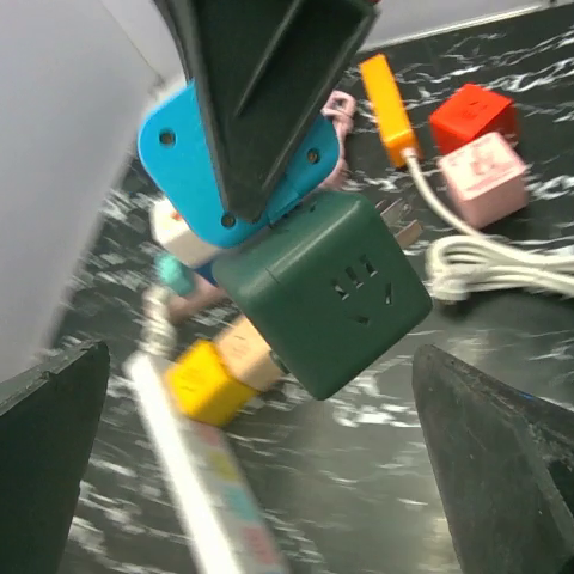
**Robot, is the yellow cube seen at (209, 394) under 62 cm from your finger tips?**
yes

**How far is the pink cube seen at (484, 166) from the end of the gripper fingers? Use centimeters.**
42.4 cm

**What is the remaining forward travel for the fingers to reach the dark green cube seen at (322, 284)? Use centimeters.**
3.1 cm

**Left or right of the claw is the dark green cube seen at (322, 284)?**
right

